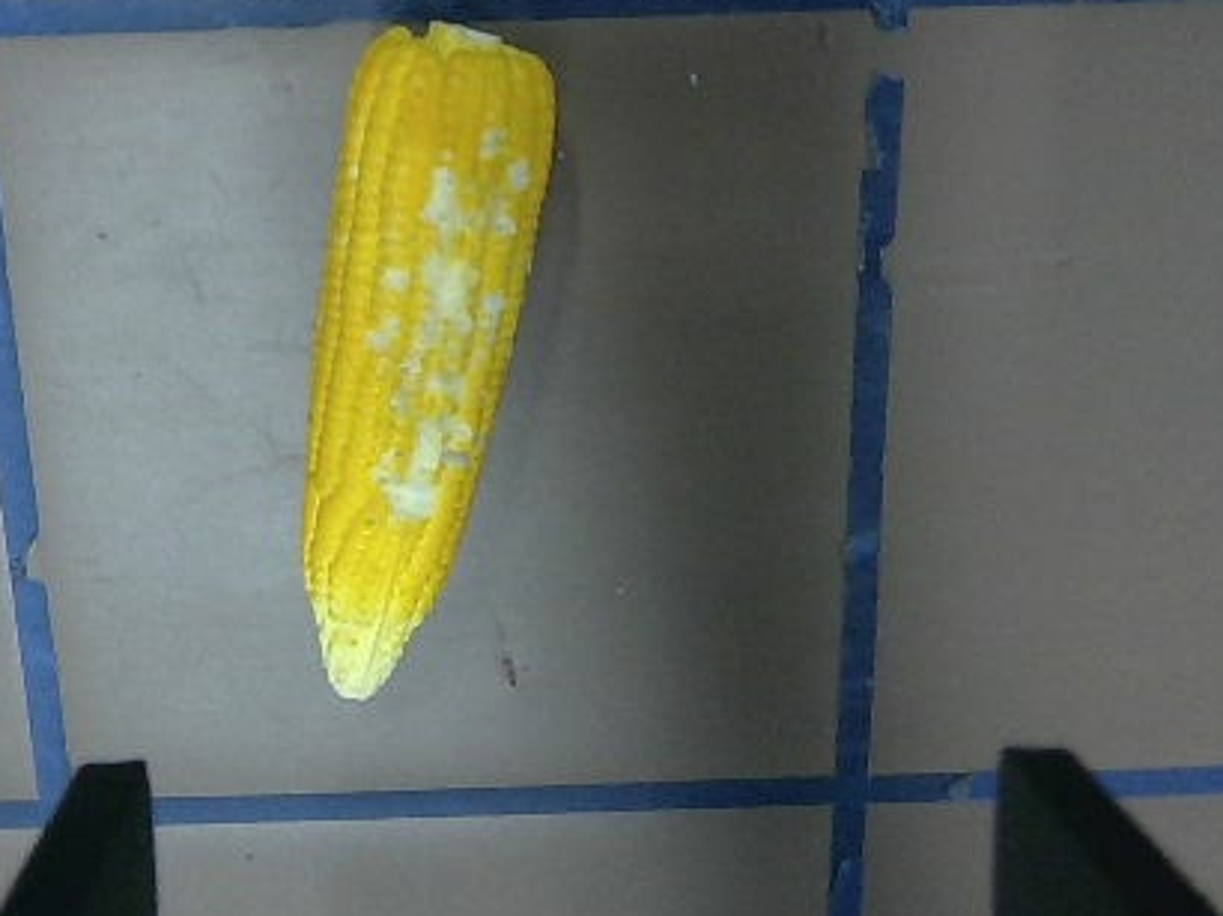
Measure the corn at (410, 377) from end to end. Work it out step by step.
Physical span ≈ 16.8 cm
Opposite edges: (360, 696), (466, 30)
Span in the image = sqrt((466 - 360)^2 + (696 - 30)^2) = 674 px
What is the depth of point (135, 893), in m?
0.138
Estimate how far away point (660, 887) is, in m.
0.410
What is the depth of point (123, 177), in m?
0.348
